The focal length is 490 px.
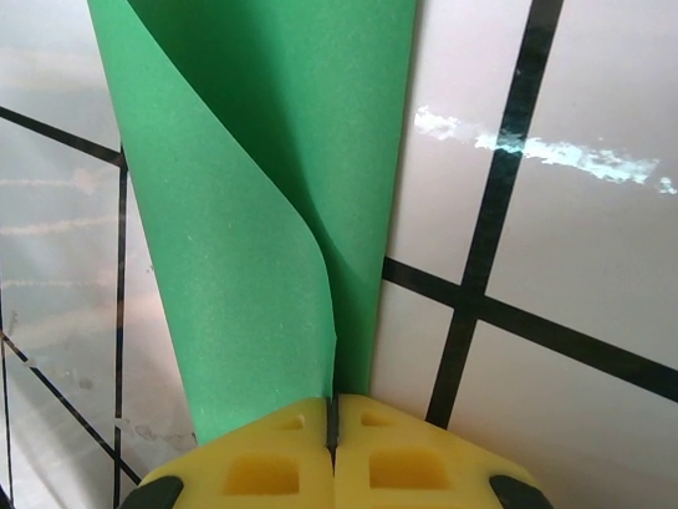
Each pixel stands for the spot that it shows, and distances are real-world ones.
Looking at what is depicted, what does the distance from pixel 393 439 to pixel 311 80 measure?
0.187 feet

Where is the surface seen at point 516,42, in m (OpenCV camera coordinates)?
(0.024, -0.028, 0.065)

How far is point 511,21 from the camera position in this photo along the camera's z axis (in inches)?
2.57

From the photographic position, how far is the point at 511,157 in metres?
0.068

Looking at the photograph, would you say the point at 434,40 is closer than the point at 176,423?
Yes

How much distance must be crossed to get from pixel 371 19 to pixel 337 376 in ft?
0.199

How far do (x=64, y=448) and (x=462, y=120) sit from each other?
19.9cm

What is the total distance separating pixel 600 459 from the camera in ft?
0.225

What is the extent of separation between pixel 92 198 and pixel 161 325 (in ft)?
0.150

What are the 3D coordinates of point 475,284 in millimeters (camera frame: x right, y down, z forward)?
(21, 4, 75)

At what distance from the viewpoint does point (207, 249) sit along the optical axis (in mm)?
97

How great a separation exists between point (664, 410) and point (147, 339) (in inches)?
4.75

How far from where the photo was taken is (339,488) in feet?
0.202

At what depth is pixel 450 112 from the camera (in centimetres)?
7.3

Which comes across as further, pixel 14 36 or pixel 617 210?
pixel 14 36

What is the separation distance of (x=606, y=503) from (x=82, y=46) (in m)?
0.156

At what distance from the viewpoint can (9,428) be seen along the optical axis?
0.760ft

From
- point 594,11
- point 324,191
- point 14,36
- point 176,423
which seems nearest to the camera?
point 594,11

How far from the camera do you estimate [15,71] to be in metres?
0.163

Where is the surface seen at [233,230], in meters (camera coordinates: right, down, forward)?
(-0.020, -0.005, 0.093)

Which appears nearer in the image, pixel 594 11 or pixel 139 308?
pixel 594 11

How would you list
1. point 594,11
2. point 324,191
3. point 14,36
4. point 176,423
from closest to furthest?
1. point 594,11
2. point 324,191
3. point 176,423
4. point 14,36

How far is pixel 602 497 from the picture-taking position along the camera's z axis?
2.73 inches
